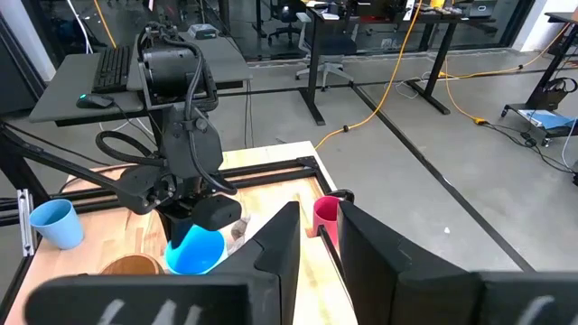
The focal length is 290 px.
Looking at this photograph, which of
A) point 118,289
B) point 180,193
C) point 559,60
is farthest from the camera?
point 559,60

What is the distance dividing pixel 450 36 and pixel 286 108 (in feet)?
6.064

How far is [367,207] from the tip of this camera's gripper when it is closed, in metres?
2.030

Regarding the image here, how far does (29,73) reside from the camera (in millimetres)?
2520

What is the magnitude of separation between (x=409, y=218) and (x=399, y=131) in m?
1.143

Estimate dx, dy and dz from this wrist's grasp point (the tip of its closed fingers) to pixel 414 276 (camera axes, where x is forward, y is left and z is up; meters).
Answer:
(-0.052, -0.013, -0.004)

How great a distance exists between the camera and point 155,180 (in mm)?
353

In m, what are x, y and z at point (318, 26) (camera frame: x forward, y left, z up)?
(2.535, -0.204, 1.182)

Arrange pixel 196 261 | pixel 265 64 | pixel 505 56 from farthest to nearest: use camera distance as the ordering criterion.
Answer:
pixel 505 56, pixel 265 64, pixel 196 261

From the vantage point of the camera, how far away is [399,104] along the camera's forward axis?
3.342 meters

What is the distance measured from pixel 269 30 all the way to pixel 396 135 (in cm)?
257.1

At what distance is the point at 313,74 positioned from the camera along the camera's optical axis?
2964 millimetres

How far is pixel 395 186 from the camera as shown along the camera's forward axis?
7.382 ft

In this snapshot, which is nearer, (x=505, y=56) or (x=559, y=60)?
(x=559, y=60)

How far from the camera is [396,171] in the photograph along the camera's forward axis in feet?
7.881

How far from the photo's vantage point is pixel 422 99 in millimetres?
3443

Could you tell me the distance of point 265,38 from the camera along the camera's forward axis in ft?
13.954

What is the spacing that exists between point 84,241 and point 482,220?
7.344ft

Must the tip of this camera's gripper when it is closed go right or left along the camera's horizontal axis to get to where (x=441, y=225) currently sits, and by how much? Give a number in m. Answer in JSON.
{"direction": "right", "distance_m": 0.974}

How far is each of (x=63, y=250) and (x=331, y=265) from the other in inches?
24.50

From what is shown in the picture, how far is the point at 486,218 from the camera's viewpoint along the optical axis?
2034mm

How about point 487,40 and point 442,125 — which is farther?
point 487,40

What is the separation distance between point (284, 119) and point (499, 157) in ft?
6.642

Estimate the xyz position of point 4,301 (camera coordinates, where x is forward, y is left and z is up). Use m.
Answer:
(0.590, 0.587, -0.280)

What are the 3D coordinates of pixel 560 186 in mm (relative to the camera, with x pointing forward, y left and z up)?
(2350, -2151, -192)

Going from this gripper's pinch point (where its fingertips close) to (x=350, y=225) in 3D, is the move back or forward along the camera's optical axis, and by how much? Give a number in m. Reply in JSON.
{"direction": "back", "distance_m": 0.021}

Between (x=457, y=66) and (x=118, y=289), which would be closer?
(x=118, y=289)
